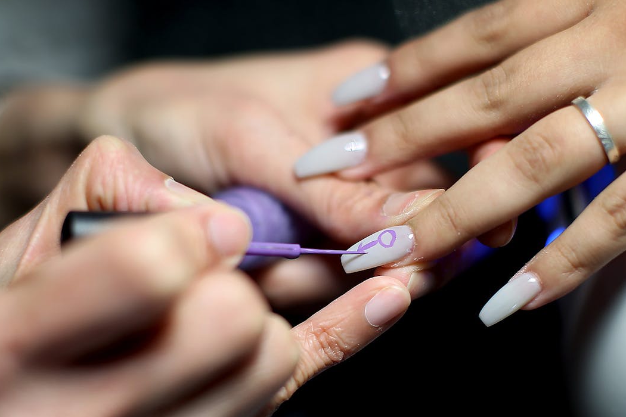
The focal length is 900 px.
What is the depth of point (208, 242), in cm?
19.3
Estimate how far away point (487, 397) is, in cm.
28.3
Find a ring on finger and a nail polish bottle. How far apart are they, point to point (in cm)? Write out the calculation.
Ring on finger: at (598, 128), depth ≈ 24.6 cm
Nail polish bottle: at (266, 220), depth ≈ 29.0 cm
Offset in the image plane ≈ 9.5 cm
Depth offset = 29.0 − 24.6 = 4.4 cm
Straight-line distance = √(offset in the image plane² + depth offset²) = √(9.5² + 4.4²) = 10.5 cm
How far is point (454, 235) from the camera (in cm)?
25.6
